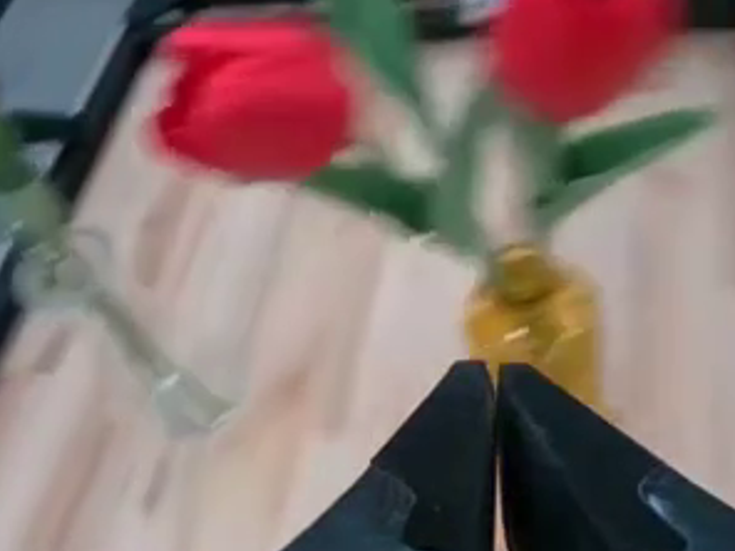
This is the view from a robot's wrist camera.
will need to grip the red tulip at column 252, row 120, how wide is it About 3.7 cm
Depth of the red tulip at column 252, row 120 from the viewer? About 16.4 cm
